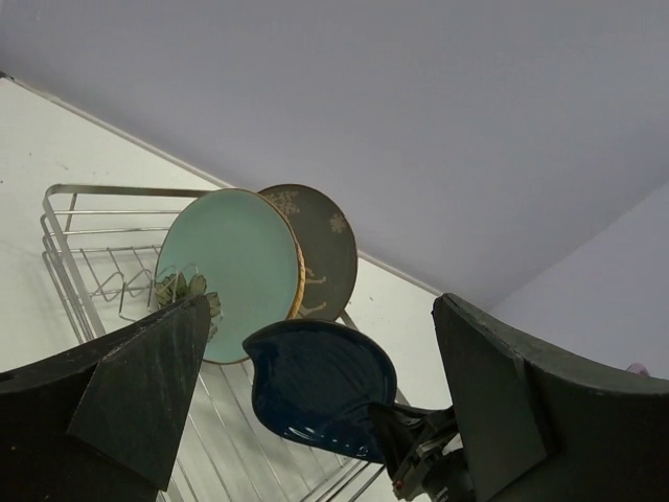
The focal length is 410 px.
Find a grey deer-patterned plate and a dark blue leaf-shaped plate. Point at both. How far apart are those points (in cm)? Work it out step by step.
Grey deer-patterned plate: at (319, 224), depth: about 51.9 cm
Dark blue leaf-shaped plate: at (321, 371), depth: about 42.7 cm
Difference in the image plane: about 16.1 cm
Depth difference = 51.9 - 42.7 = 9.2 cm
Straight-line distance = sqrt(difference in the image plane^2 + depth difference^2) = sqrt(16.1^2 + 9.2^2) = 18.5 cm
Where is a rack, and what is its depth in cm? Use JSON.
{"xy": [102, 230], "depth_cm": 53.4}
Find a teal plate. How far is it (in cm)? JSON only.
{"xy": [231, 248], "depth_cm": 46.8}
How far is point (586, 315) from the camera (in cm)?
93.8
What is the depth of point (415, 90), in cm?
71.3
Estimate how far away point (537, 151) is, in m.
0.821
